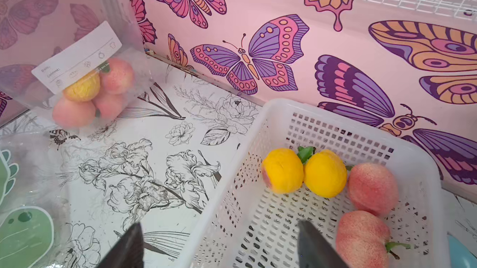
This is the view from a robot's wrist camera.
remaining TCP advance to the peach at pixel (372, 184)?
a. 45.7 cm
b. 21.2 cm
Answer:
b
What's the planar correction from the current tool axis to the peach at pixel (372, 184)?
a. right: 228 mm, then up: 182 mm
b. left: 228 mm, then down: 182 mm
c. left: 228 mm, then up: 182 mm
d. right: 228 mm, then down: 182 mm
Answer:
d
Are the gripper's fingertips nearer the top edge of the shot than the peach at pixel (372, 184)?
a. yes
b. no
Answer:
b
